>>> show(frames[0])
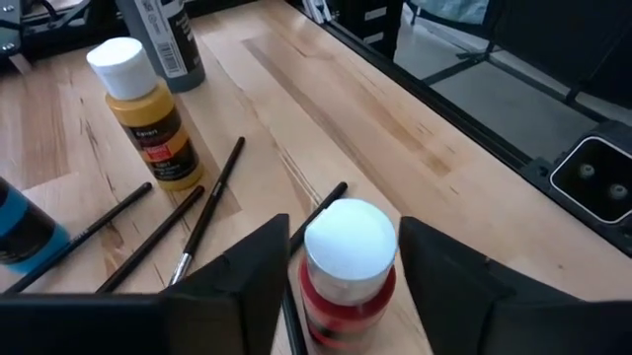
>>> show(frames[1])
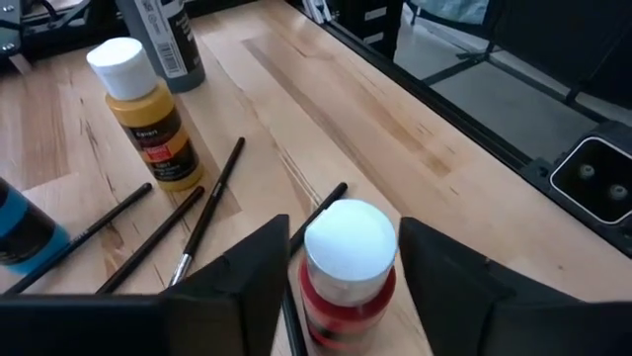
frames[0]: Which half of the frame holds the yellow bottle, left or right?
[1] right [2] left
2
